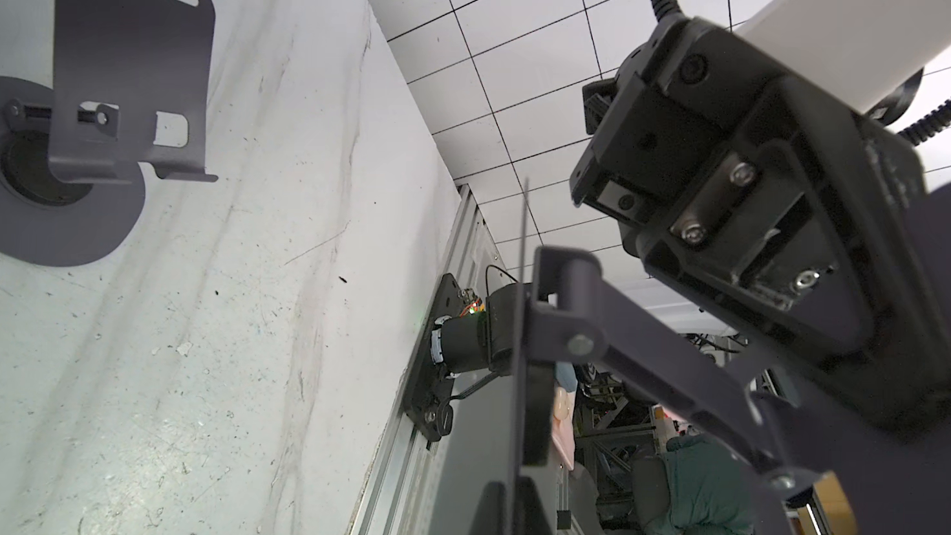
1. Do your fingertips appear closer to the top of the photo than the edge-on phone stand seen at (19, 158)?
no
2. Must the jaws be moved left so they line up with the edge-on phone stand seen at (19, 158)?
yes
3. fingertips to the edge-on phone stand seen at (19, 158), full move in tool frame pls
21.6 cm to the left, 3.3 cm up, 13.4 cm forward
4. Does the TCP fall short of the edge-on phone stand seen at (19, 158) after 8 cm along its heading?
yes
